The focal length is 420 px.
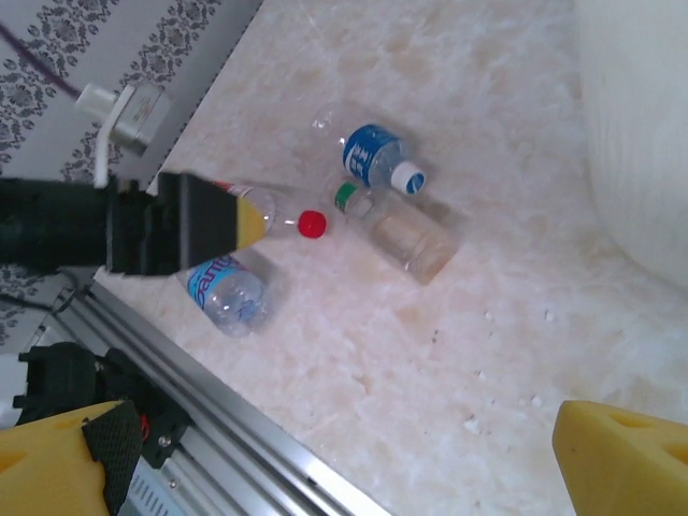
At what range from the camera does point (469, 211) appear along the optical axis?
0.438m

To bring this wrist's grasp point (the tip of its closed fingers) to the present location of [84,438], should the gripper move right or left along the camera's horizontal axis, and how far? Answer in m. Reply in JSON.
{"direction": "left", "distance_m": 0.048}

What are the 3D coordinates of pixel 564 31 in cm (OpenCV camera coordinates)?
(24.5, -25.6, 46.4)

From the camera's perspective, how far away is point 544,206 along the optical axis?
1.322 ft

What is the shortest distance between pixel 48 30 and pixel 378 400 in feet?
2.279

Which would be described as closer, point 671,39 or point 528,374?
point 671,39

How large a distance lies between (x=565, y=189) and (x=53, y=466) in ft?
1.421

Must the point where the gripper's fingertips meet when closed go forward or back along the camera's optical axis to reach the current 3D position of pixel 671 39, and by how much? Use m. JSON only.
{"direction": "forward", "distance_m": 0.056}

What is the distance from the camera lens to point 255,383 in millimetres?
480

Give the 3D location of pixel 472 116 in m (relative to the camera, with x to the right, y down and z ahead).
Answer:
(0.146, -0.166, 0.479)

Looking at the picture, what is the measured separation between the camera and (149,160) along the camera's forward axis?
0.782 metres

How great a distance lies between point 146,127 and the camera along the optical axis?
0.280 metres

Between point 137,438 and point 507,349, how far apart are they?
33.9 cm

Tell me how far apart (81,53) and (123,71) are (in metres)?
0.065

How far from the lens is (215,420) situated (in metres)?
0.493

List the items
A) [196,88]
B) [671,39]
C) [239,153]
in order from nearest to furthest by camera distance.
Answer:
[671,39], [239,153], [196,88]

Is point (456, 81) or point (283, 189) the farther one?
point (283, 189)

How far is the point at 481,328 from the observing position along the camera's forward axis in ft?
1.275

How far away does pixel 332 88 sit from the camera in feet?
1.990

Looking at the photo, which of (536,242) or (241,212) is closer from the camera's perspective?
(241,212)

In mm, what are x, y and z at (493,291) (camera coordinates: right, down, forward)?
(140, 27, 396)

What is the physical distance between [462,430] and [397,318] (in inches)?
4.75

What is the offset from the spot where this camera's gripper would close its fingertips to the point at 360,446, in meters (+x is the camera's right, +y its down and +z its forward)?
(0.015, 0.139, 0.306)

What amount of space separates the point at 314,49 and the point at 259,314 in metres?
0.433

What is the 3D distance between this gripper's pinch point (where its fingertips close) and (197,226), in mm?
187

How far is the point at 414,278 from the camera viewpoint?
0.438 meters

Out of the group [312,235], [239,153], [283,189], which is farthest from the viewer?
[239,153]
